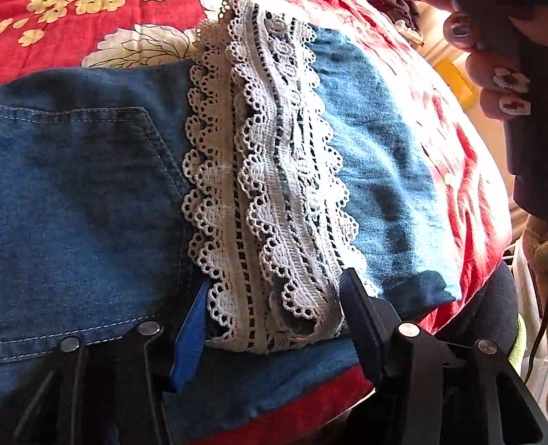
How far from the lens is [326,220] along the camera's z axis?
13.6 cm

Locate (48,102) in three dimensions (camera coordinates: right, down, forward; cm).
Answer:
(-10.4, -5.3, 8.8)

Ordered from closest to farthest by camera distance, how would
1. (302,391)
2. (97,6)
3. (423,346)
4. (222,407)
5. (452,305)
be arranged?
(423,346)
(222,407)
(302,391)
(97,6)
(452,305)

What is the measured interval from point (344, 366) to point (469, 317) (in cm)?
19.2

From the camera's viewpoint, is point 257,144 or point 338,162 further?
point 338,162

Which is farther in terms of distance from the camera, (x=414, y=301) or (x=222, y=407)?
(x=414, y=301)

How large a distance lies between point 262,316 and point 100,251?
71mm

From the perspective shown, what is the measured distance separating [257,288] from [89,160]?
91 millimetres

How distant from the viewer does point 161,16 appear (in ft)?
0.544

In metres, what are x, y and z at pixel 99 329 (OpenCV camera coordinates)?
(-0.064, 0.040, 0.083)

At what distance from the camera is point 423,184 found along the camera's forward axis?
191 mm

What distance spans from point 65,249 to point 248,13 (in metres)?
0.163

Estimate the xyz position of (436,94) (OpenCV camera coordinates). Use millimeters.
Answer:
(271, -210, 374)

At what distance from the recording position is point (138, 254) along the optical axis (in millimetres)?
104

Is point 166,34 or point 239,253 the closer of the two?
point 239,253

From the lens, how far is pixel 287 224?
0.402ft

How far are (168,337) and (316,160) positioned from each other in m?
0.110

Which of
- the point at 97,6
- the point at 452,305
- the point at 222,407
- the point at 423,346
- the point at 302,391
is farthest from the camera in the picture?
the point at 452,305

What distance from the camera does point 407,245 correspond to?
160 mm

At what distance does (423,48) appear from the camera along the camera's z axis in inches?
50.92

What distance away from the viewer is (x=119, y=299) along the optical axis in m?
0.093

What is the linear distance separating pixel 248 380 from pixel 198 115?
12.4 cm

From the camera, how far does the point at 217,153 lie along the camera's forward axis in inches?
4.86
